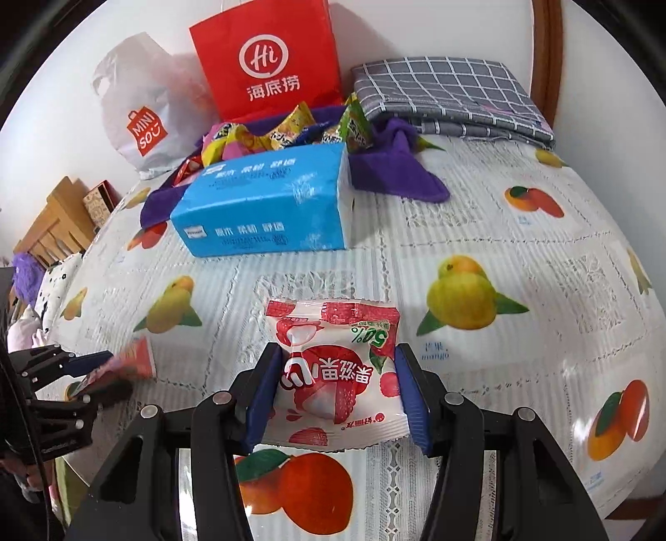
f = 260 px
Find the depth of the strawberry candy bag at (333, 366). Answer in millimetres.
That's 98 millimetres.
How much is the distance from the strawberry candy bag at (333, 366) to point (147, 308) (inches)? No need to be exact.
8 inches or so.
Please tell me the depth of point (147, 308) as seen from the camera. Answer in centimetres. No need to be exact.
It's about 20 centimetres away.
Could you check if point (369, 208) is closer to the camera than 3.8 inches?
No
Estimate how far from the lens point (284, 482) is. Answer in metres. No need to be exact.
About 0.11 metres from the camera.
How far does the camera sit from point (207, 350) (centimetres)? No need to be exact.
Close to 17 centimetres.
